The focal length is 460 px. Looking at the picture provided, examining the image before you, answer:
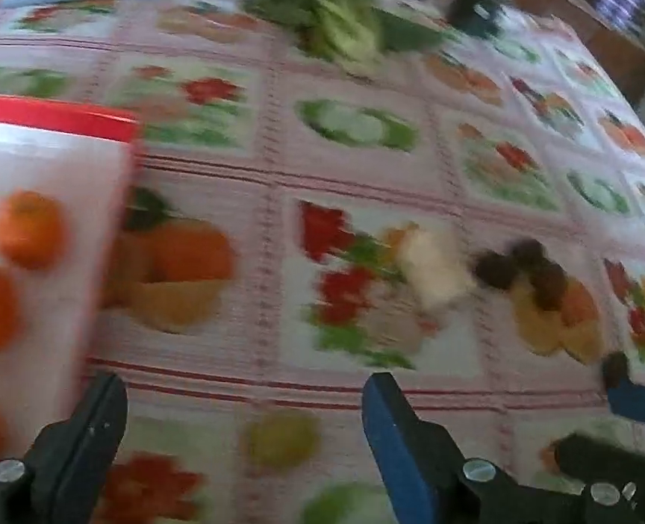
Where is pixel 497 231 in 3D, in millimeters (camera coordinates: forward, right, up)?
(278, 112, 19)

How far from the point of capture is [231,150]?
25.1 cm

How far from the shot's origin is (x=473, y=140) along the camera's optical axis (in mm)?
330

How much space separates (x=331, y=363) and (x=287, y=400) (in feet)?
0.086

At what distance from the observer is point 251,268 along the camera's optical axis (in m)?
0.211

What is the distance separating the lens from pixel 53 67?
10.06 inches

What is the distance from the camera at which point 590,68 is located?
0.527 m

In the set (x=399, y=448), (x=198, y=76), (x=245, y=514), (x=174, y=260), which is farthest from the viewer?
(x=198, y=76)

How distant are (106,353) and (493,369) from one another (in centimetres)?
18.2

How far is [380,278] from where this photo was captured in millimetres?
230

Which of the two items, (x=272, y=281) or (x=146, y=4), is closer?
(x=272, y=281)

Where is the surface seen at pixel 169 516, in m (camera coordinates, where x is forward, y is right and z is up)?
(0.140, -0.051, -0.092)

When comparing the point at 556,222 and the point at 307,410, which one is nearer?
the point at 307,410

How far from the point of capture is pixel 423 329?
22.0 centimetres

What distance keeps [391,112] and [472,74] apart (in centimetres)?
15.0

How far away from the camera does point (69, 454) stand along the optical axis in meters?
0.072

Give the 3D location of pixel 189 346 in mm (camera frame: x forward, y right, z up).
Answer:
(181, -54, -35)

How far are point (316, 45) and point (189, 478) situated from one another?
30.9 cm

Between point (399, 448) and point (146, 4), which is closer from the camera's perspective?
point (399, 448)

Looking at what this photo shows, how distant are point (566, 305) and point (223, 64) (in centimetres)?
28.1

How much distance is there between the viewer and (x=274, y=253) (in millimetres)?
220

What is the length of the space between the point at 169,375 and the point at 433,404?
0.380 feet

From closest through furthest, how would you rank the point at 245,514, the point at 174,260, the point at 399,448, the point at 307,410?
1. the point at 399,448
2. the point at 245,514
3. the point at 307,410
4. the point at 174,260
